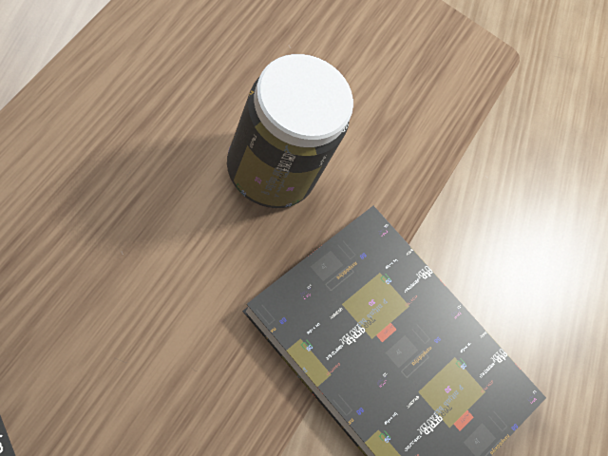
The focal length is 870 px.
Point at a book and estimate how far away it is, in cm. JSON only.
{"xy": [392, 349], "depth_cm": 65.7}
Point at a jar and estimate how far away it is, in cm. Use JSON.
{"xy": [289, 130], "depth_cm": 59.5}
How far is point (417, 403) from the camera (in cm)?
64.5
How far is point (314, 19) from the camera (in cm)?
78.5
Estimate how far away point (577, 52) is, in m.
0.849
